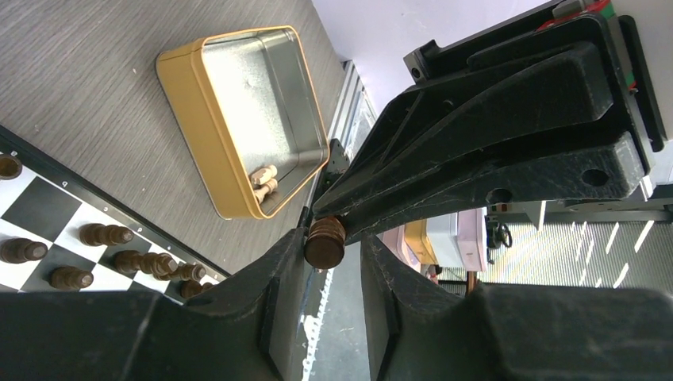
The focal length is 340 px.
Which side of the frame, right or left, holds the dark pawn at x=21, y=250? left
To move the board at x=52, y=202 toward the frame edge it is already nearest, should the wrist yaw right or left? right
